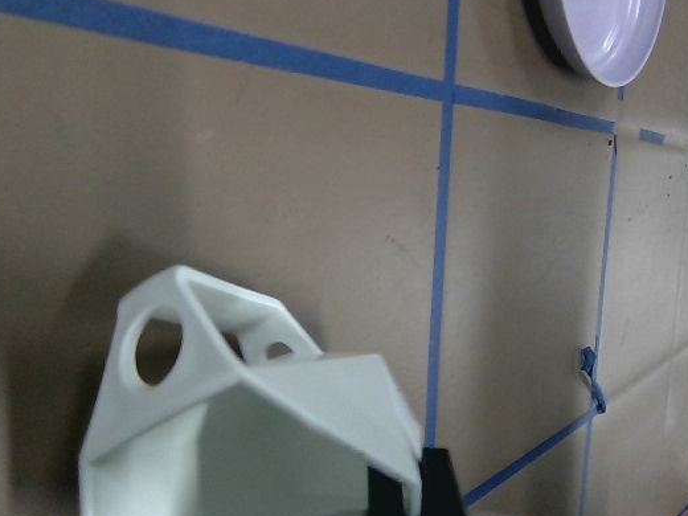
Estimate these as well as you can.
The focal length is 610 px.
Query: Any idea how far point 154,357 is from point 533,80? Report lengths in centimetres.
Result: 28.0cm
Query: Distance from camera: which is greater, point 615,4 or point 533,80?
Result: point 615,4
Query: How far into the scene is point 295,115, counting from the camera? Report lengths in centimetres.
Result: 23.4cm
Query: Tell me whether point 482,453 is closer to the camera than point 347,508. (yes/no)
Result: no
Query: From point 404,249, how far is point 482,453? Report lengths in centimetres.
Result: 16.2cm
